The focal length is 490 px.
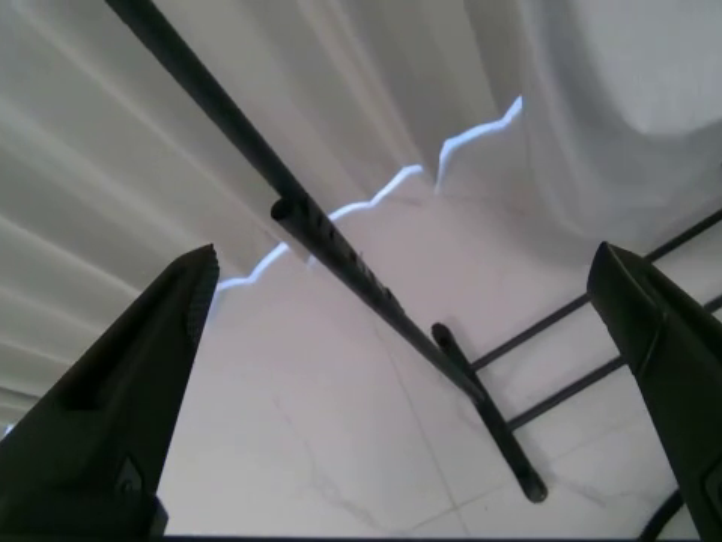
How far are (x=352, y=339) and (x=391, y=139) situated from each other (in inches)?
20.49

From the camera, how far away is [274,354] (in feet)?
4.23

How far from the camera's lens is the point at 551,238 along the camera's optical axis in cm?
110.9

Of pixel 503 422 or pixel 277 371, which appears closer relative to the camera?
pixel 503 422

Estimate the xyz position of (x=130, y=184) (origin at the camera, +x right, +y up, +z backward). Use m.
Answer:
(-0.517, 0.194, -1.098)

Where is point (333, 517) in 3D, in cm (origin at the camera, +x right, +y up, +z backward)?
(-5.9, -51.9, -102.7)

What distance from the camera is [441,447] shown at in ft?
3.28

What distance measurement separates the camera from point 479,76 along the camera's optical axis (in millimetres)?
1198

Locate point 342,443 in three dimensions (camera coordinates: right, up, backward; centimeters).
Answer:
(-4.2, -38.6, -109.6)

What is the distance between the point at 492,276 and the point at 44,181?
98.5cm

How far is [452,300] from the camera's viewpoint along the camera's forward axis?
114.6 cm

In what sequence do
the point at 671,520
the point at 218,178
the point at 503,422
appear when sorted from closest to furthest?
the point at 671,520 → the point at 503,422 → the point at 218,178

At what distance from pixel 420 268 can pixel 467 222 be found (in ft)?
0.55

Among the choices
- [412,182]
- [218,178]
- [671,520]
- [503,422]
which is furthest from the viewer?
[412,182]

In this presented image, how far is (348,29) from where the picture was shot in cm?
100.4

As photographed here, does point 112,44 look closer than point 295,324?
Yes

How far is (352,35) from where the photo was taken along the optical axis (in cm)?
101.5

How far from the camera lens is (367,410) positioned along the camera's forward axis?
1.11 metres

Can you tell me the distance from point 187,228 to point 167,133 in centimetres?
30.0

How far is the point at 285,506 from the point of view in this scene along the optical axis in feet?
3.55

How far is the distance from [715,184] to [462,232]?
21.07 inches

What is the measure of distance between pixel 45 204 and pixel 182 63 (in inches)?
37.80

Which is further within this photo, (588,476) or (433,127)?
(433,127)
